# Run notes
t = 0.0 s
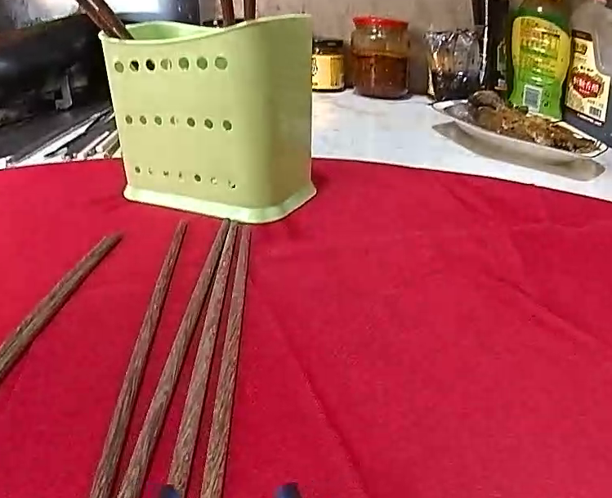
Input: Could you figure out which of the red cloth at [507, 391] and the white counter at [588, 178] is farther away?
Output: white counter
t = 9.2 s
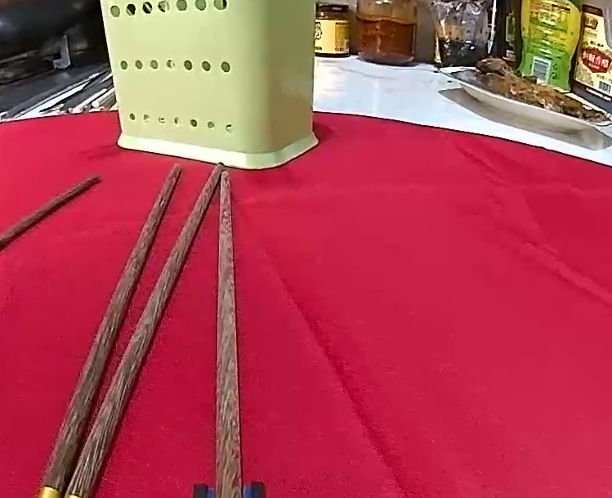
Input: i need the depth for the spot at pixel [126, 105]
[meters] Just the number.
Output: 0.348
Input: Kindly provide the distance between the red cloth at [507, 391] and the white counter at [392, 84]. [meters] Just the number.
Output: 0.513
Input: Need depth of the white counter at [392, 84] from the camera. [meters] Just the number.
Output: 0.609
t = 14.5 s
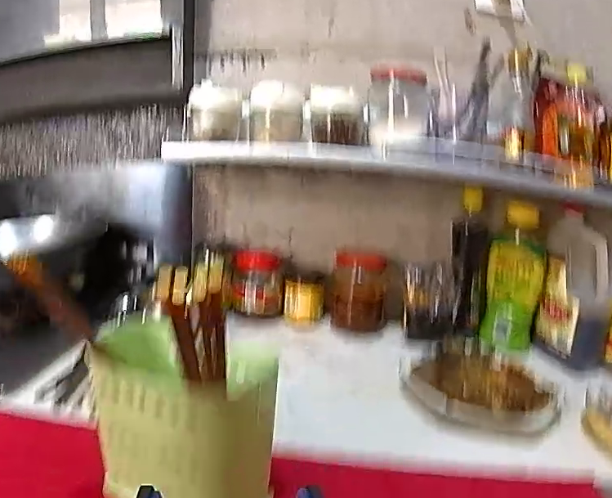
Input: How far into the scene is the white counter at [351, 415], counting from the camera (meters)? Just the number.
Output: 0.556
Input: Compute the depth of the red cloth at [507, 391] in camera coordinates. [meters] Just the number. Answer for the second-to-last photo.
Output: 0.166
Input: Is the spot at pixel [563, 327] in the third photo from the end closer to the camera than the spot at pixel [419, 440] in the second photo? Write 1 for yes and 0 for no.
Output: 0
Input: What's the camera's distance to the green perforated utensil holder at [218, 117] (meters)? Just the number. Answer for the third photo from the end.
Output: 0.315
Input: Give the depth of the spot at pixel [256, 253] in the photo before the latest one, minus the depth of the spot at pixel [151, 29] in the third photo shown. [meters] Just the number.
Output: -0.543
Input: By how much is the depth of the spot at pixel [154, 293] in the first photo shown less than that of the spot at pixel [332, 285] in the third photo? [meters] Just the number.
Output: 0.570
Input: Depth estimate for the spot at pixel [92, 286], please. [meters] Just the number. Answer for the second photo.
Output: 0.207
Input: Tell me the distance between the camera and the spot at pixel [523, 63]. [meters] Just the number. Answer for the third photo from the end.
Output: 0.734
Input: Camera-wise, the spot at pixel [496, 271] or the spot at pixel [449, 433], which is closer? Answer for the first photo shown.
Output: spot at pixel [449, 433]
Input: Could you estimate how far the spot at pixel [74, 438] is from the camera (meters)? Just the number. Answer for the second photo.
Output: 0.133
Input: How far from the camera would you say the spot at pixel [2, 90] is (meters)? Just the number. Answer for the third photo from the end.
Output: 0.613
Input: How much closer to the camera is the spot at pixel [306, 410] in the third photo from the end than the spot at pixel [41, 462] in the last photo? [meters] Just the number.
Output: 0.209
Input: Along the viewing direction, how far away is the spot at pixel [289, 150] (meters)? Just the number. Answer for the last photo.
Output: 0.718
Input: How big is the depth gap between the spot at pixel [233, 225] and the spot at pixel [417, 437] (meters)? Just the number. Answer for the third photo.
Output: 0.365
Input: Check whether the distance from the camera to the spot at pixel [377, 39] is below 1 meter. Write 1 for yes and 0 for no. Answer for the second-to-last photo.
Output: 1
